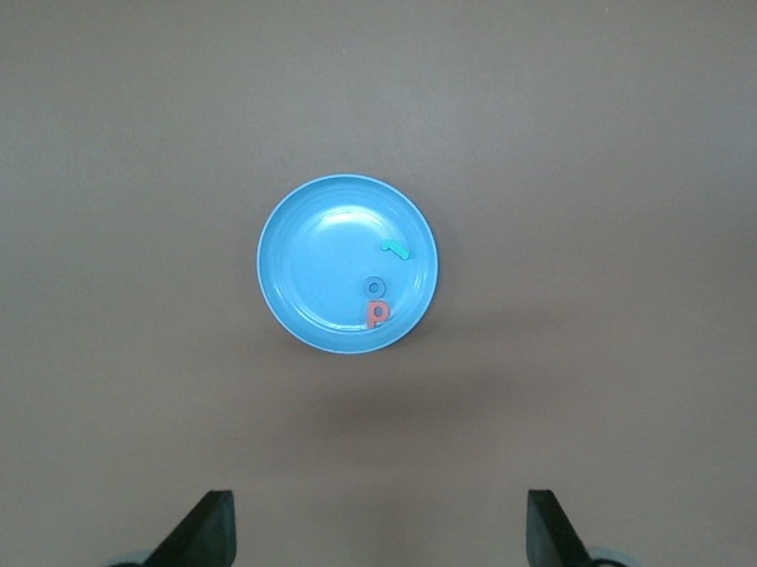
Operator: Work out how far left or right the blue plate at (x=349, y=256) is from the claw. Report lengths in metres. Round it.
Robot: left: 0.06 m
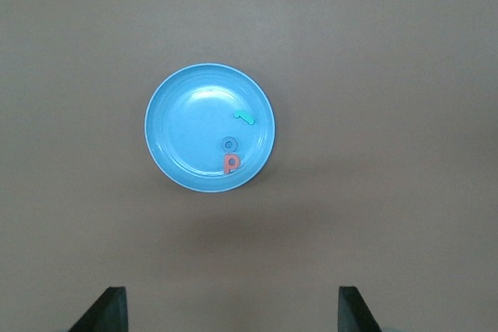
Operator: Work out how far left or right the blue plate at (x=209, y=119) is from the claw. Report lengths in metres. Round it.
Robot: left: 0.06 m
